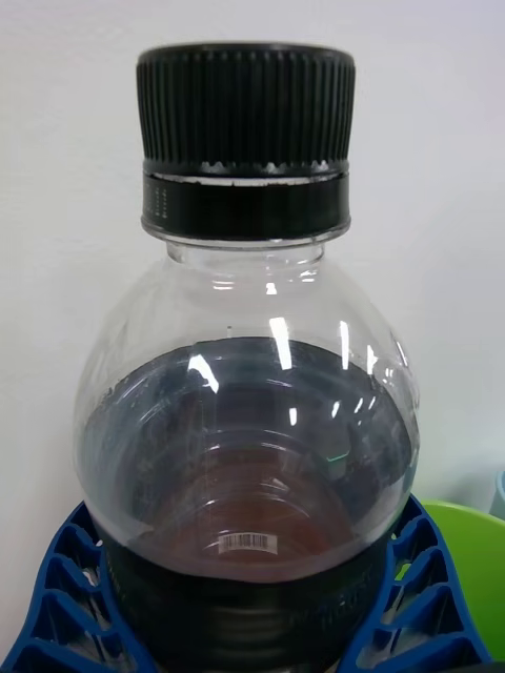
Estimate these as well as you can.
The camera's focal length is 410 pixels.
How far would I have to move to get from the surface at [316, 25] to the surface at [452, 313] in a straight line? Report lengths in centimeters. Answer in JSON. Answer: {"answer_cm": 20.6}
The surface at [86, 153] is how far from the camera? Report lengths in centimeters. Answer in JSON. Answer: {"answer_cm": 17.8}
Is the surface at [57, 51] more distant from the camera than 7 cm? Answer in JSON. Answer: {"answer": true}
